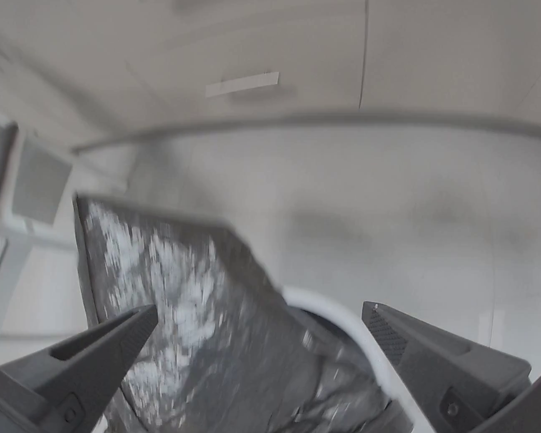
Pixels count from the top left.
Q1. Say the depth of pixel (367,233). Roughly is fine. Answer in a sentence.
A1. From where the picture was taken, pixel (367,233) is about 444 millimeters away.

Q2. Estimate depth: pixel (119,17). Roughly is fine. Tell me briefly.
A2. The camera sees pixel (119,17) at a depth of 213 millimeters.

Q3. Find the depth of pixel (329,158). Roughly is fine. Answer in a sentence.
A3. Seen from the camera, pixel (329,158) lies at a depth of 511 millimeters.

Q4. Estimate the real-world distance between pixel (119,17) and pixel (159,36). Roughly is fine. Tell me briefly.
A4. The estimated distance from pixel (159,36) to pixel (119,17) is 80 millimeters.

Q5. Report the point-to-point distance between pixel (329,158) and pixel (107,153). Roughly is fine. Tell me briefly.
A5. Pixel (329,158) and pixel (107,153) are 889 millimeters apart.

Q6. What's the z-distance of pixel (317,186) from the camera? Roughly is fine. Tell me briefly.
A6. Along the camera's viewing axis, pixel (317,186) is 498 millimeters out.

